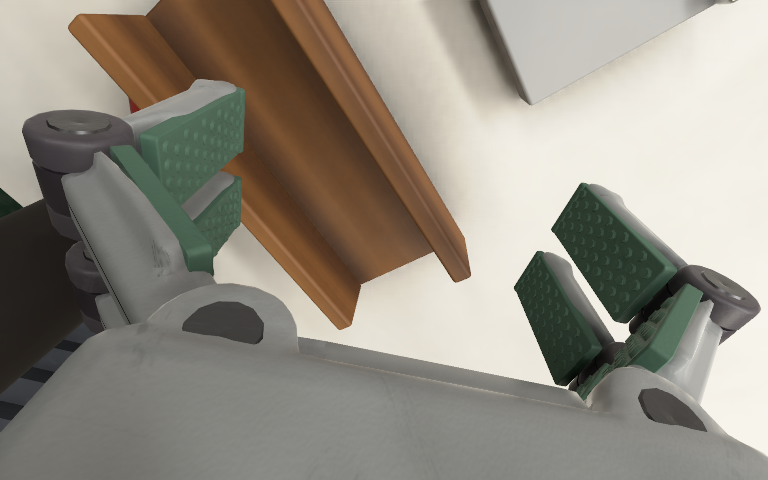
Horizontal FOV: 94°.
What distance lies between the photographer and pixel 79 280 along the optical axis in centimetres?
7.7

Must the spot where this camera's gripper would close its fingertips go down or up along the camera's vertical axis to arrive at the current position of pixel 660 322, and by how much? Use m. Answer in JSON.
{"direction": "down", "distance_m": 0.028}

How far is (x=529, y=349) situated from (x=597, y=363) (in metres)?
0.20

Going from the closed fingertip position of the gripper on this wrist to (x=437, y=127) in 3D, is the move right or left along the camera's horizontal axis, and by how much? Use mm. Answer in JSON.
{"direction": "right", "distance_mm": 24}

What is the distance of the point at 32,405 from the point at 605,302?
114 mm

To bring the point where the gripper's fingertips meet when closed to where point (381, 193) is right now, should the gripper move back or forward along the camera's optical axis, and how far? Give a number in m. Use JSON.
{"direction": "forward", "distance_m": 0.071}

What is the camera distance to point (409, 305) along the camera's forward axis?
0.893 feet

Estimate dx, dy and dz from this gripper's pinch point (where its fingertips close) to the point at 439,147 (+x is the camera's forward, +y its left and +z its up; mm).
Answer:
(79, -26, 41)

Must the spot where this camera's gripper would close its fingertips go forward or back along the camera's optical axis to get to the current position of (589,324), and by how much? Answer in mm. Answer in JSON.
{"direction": "back", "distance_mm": 19}

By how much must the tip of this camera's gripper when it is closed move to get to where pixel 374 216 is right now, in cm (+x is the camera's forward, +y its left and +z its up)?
(8.0, 1.2, 0.1)

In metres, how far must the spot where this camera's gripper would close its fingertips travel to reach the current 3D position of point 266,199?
0.09

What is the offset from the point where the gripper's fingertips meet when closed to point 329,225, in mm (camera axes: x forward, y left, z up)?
(86, 39, -4)

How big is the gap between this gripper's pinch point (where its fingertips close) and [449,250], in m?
0.05

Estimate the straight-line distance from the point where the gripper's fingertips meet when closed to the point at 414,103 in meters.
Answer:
0.09

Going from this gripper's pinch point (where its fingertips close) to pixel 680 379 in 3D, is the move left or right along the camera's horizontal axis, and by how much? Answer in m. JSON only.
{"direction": "right", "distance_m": 0.043}

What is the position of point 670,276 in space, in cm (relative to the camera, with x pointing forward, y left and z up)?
(8.5, -6.9, -0.9)

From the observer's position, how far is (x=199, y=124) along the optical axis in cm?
8.6

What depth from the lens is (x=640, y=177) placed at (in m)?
0.20

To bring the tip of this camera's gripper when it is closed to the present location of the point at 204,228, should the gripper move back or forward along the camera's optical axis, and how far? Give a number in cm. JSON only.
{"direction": "back", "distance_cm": 2.4}

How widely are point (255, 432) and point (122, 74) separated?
0.17 m
